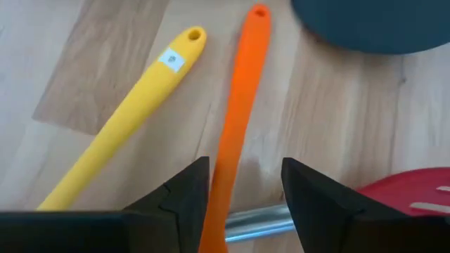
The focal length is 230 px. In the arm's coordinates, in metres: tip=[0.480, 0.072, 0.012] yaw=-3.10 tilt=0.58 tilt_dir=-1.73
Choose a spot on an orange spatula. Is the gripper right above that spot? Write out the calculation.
Orange spatula: at (235, 119)
Going straight down, the gripper lands at: (241, 166)
Gap right in the picture ≈ -0.003 m
Gap up in the picture ≈ 0.025 m
Picture right, in the arm's axes = (cos(yaw), sin(yaw)) = (cos(-3.10), sin(-3.10)) = (-0.999, -0.042)
Picture up, in the arm's axes = (-sin(yaw), cos(yaw)) = (0.042, -0.999)
Move = gap right × picture right + gap up × picture up = -0.003 × (-0.999, -0.042) + 0.025 × (0.042, -0.999) = (0.004, -0.025) m
New position = tip + move = (0.480, 0.072) + (0.004, -0.025) = (0.484, 0.047) m
Length of the move = √(0.004² + (-0.025)²) = 0.025 m
Lined up (within 0.02 m)? 0.025 ≥ 0.02, so no
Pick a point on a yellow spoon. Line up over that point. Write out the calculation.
Yellow spoon: at (133, 109)
Going straight down, the gripper lands at: (241, 166)
Gap right in the picture ≈ -0.055 m
Gap up in the picture ≈ 0.026 m
Picture right, in the arm's axes = (cos(yaw), sin(yaw)) = (cos(-3.10), sin(-3.10)) = (-0.999, -0.042)
Picture up, in the arm's axes = (-sin(yaw), cos(yaw)) = (0.042, -0.999)
Move = gap right × picture right + gap up × picture up = -0.055 × (-0.999, -0.042) + 0.026 × (0.042, -0.999) = (0.056, -0.024) m
New position = tip + move = (0.480, 0.072) + (0.056, -0.024) = (0.536, 0.048) m
Length of the move = √(0.056² + (-0.024)²) = 0.061 m
Lined up already (within 0.02 m)? 0.061 ≥ 0.02, so no
